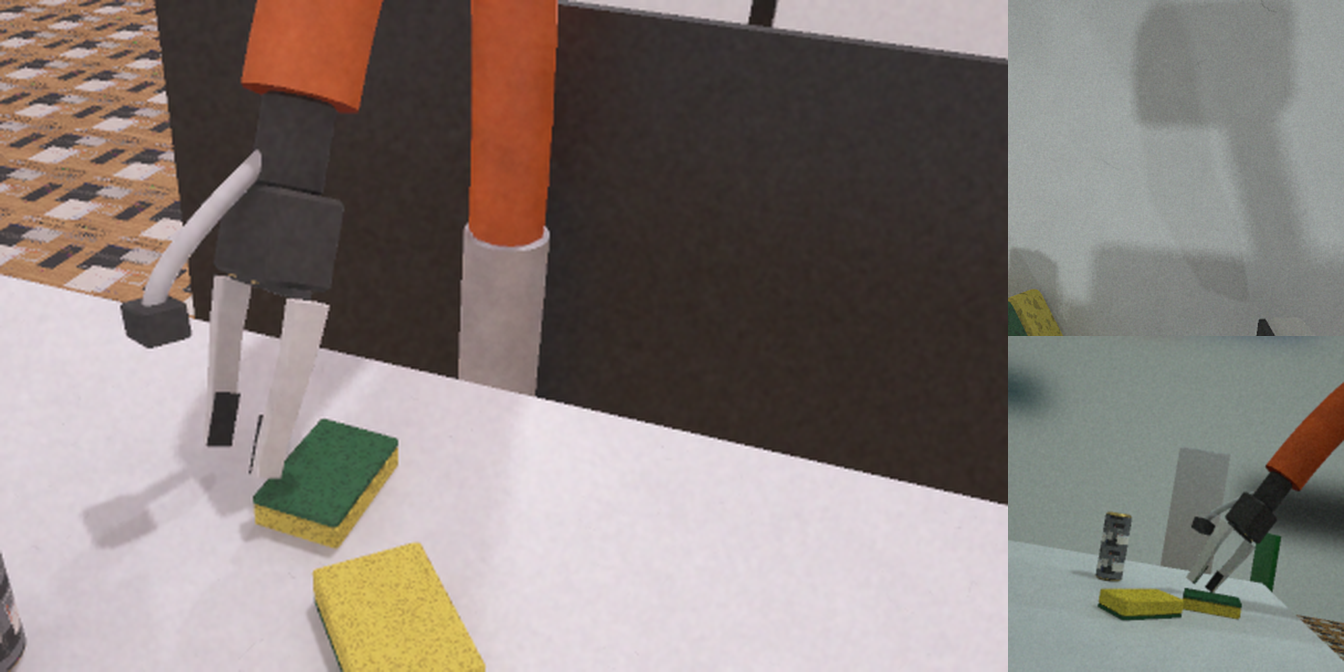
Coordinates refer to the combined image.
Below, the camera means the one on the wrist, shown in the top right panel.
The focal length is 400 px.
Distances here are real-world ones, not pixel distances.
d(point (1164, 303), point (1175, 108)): 60 millimeters.
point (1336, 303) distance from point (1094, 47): 107 millimeters.
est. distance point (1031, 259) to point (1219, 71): 86 millimeters.
